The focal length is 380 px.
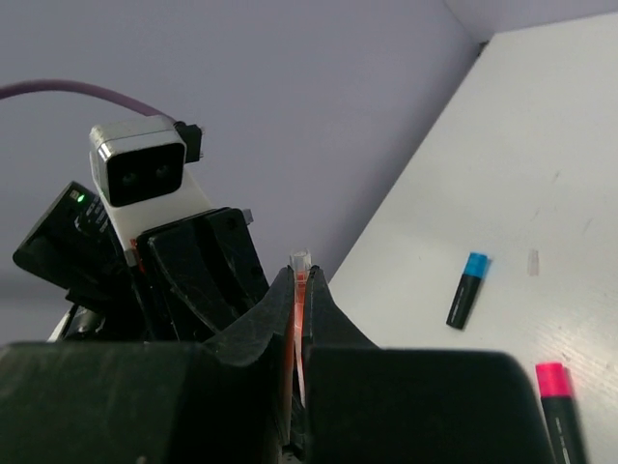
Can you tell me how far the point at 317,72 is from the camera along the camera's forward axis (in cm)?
68.7

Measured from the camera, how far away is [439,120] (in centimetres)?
74.1

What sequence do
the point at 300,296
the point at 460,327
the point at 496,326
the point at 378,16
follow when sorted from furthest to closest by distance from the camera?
the point at 378,16 → the point at 460,327 → the point at 496,326 → the point at 300,296

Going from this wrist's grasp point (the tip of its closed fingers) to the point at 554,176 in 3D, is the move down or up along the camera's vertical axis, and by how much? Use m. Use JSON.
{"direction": "up", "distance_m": 0.088}

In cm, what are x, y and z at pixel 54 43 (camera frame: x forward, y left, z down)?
(53.1, 37.2, -26.3)

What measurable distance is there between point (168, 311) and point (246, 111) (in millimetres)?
519

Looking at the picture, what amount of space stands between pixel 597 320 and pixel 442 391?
0.452m

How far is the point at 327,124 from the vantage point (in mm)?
722

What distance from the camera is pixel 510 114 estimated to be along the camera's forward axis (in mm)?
605

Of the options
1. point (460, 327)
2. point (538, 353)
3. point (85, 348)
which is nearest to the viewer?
point (85, 348)

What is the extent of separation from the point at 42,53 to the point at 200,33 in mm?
222

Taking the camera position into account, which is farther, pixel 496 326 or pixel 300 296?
pixel 496 326

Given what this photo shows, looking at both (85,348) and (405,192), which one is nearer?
(85,348)

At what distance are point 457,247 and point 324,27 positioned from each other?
1.461 feet

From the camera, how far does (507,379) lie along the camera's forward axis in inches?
1.26

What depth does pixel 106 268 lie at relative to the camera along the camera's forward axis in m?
0.261

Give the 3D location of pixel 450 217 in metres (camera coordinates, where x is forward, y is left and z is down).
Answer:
(0.600, -0.211, -0.018)

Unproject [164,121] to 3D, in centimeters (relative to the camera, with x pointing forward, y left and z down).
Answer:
(20.4, 8.3, -5.8)

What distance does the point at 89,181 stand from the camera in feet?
1.915

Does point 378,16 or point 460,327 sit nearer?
point 460,327

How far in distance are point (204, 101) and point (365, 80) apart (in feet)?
1.001

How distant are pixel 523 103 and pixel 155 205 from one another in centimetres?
59.2

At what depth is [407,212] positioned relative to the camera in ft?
2.255

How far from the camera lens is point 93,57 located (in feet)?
1.814

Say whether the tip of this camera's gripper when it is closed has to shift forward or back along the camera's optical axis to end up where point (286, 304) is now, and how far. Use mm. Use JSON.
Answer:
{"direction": "back", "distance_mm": 45}

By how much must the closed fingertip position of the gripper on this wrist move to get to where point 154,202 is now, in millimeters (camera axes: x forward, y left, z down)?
(70, 89, -35)

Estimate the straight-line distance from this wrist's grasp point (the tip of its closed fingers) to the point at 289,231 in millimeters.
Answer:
611
